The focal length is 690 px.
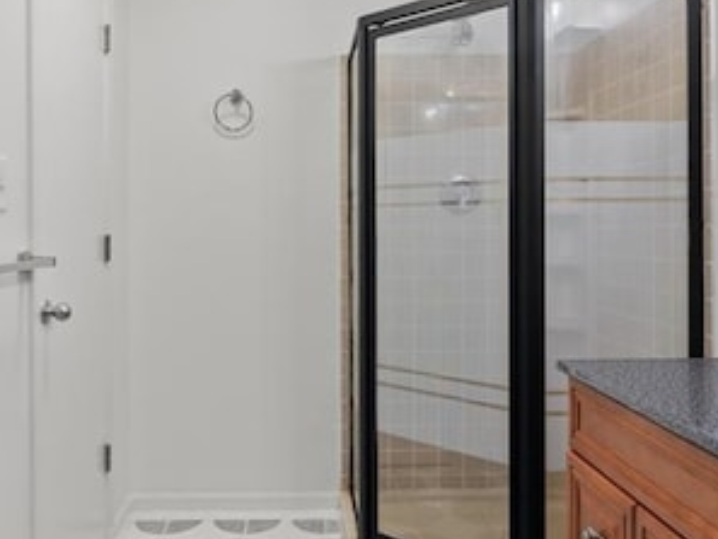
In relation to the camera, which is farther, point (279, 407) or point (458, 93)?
point (279, 407)

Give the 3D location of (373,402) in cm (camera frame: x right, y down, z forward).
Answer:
(4, 46, 249)

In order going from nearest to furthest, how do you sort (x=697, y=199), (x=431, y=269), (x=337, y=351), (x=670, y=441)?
(x=670, y=441), (x=697, y=199), (x=431, y=269), (x=337, y=351)

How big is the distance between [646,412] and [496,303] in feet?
3.37

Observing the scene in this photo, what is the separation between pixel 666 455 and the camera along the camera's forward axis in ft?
3.93

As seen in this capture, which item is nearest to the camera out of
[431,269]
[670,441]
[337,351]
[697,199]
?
[670,441]

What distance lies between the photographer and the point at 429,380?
245cm

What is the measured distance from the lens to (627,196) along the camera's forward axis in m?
2.10

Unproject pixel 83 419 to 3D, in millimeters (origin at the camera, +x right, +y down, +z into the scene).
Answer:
(-893, 477, 2205)

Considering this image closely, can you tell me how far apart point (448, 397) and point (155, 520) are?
4.19 feet

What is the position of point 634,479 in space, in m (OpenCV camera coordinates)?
(0.49, 0.37, 1.31)

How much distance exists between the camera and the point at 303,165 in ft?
9.13

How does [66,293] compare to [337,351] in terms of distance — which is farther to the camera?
[337,351]

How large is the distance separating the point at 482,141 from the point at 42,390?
4.89 feet

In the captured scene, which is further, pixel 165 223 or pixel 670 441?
pixel 165 223

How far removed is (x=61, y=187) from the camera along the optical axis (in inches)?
77.0

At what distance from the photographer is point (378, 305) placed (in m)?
2.45

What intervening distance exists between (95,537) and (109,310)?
2.49ft

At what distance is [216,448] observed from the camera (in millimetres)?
2836

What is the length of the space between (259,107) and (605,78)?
4.33 ft

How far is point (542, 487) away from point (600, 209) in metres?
0.82

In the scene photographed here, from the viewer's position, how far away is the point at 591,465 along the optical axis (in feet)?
4.92

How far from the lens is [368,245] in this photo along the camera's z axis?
2.43m
